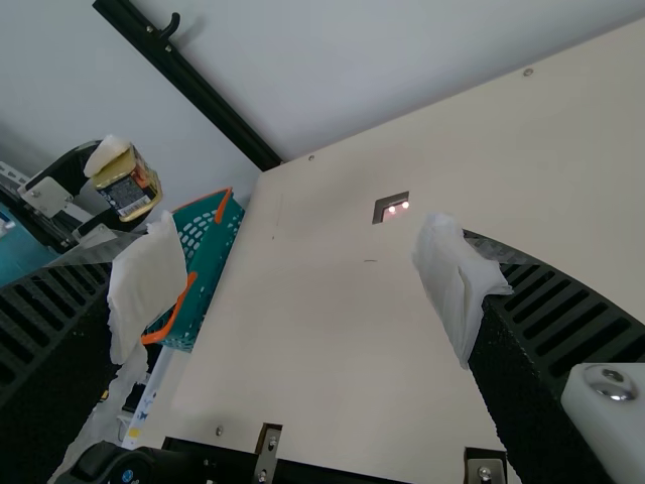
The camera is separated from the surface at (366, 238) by 0.630 meters.
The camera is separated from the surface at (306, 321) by 0.608 meters.
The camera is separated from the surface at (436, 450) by 0.400 meters.
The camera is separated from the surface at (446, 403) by 0.419 meters.
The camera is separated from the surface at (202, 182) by 1.138 meters.
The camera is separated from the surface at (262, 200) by 0.896 meters.
